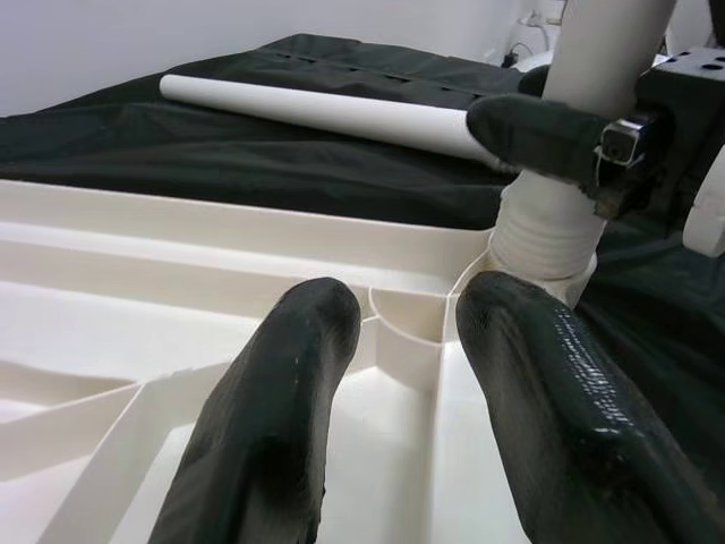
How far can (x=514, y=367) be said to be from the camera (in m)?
0.07

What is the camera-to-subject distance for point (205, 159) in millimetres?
342

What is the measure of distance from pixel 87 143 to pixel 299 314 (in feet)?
1.19

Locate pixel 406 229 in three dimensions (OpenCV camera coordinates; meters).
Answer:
(0.019, -0.020, 0.247)

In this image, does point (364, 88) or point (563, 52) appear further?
point (364, 88)

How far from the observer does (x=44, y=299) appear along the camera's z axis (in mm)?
238

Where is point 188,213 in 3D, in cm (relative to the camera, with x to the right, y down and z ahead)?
(-10.1, -3.0, 25.7)

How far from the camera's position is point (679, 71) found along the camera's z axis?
14.6 cm

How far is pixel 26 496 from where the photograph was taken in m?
0.15

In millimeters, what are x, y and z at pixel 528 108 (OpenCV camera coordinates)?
(60, -60, 176)

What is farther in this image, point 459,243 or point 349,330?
point 459,243

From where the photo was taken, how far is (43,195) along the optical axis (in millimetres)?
268

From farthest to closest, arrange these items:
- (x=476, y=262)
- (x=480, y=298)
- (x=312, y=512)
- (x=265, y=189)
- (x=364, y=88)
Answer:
1. (x=364, y=88)
2. (x=265, y=189)
3. (x=476, y=262)
4. (x=480, y=298)
5. (x=312, y=512)

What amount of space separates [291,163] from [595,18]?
0.23 m

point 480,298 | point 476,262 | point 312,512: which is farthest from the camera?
point 476,262

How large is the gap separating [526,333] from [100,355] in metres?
0.20

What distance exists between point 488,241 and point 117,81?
415mm

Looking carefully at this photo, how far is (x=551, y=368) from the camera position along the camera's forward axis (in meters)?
0.06

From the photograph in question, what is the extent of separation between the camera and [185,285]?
0.24 meters

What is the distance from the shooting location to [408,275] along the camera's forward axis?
25.1cm

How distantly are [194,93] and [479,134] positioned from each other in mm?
321

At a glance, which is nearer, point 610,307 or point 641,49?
point 641,49

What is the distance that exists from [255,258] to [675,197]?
0.19 meters
